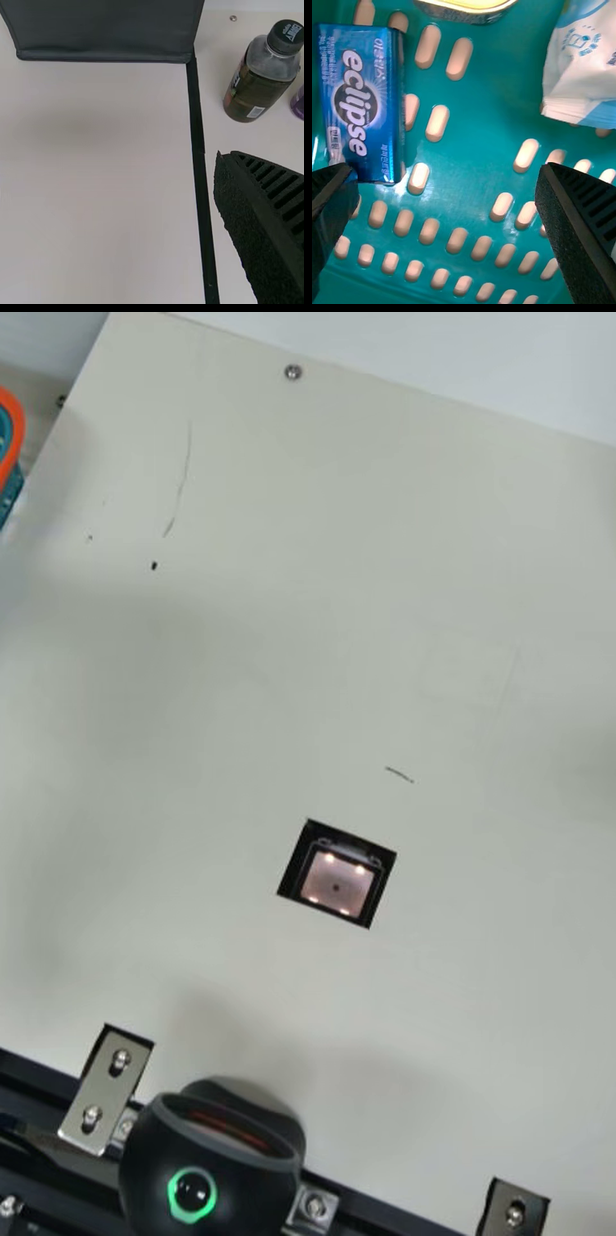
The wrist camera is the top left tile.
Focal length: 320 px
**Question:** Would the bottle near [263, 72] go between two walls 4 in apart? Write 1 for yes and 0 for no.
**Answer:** 1

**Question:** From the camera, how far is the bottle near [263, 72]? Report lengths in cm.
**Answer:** 38.7 cm

